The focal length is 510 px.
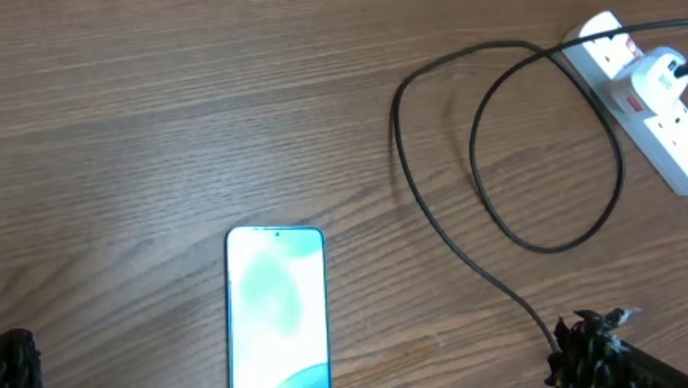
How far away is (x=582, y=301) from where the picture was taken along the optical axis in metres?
0.496

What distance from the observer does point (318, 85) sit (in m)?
0.423

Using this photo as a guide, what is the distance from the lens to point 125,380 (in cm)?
33.3

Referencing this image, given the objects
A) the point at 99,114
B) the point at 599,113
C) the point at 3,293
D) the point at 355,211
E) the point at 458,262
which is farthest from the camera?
the point at 599,113

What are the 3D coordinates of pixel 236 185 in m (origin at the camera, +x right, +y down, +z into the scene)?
(-0.083, -0.007, 0.383)

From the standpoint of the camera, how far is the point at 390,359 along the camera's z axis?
1.353ft

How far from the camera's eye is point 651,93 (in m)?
0.494

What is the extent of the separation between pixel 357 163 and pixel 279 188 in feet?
0.235

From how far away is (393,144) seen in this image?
1.450ft

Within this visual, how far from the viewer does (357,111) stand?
43.4 centimetres

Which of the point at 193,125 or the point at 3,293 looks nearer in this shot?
the point at 3,293

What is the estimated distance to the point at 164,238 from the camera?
357 mm

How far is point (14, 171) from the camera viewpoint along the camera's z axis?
0.323 meters

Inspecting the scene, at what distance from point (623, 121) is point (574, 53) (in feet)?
0.285

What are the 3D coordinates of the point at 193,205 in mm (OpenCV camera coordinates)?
(-112, 9, 368)

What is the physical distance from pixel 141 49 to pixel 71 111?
0.071 metres

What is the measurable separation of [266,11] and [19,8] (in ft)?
0.614

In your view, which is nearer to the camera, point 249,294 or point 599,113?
point 249,294

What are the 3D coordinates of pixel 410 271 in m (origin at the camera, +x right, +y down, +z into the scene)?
(0.053, 0.064, 0.431)

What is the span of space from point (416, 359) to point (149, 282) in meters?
0.220

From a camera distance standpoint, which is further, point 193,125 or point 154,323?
point 193,125

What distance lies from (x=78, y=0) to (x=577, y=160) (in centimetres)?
46.8

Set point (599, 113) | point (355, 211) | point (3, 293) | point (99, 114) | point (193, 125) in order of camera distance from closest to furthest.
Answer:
point (3, 293), point (99, 114), point (193, 125), point (355, 211), point (599, 113)
